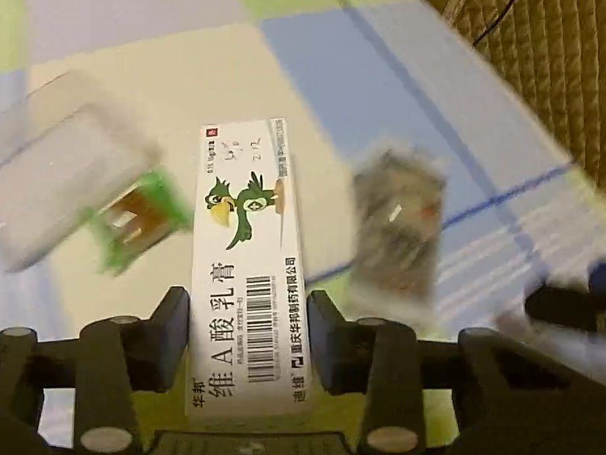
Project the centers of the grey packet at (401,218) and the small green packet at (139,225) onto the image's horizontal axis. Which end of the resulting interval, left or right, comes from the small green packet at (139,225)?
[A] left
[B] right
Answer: A
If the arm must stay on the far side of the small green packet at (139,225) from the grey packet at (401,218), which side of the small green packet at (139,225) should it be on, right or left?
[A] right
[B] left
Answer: B
